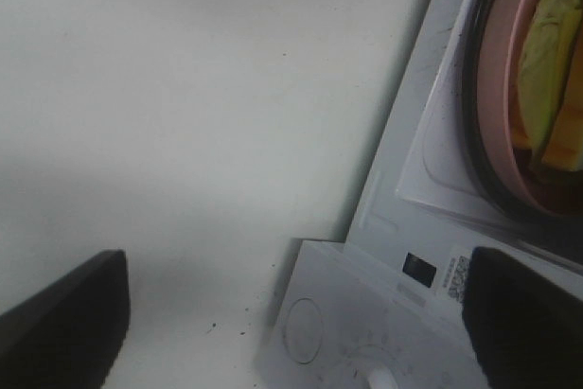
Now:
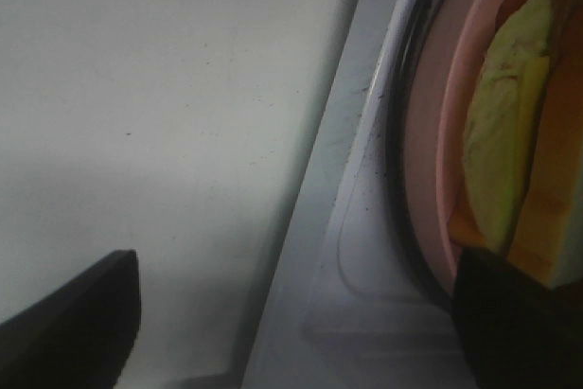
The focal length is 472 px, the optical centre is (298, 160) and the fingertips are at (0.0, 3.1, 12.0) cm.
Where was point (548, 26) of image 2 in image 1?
out of view
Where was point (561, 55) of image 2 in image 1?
out of view
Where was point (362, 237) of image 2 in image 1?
[438, 139]
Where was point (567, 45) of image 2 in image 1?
out of view
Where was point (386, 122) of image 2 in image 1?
[462, 54]
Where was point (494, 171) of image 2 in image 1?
[539, 92]
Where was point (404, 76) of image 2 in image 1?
[478, 20]
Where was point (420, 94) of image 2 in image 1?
[494, 27]
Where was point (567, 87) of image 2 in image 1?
out of view
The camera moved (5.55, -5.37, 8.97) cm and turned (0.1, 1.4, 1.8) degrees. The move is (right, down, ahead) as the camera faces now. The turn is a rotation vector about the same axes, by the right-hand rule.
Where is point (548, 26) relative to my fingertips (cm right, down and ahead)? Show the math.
In image 1: out of view, so can't triangulate
Depth by eye ≈ 22.3 cm
Right of the camera = (x - centre x) × depth / focal length = (548 - 298) × 22.3 / 472 = 11.8 cm
Down from the camera = (y - centre y) × depth / focal length = (26 - 160) × 22.3 / 472 = -6.3 cm
Offset = (right, down, depth) - fingertips = (11.8, -6.3, 22.3) - (0.0, 3.1, 12.0) = (11.8, -9.4, 10.3) cm
Is that point where the fingertips would close? no
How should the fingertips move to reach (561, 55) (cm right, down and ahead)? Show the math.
In image 1: out of view, so can't triangulate
Depth by eye ≈ 22.2 cm
Right of the camera = (x - centre x) × depth / focal length = (561 - 298) × 22.2 / 472 = 12.4 cm
Down from the camera = (y - centre y) × depth / focal length = (55 - 160) × 22.2 / 472 = -4.9 cm
Offset = (right, down, depth) - fingertips = (12.4, -4.9, 22.2) - (0.0, 3.1, 12.0) = (12.4, -8.0, 10.2) cm
Is that point where the fingertips would close? no
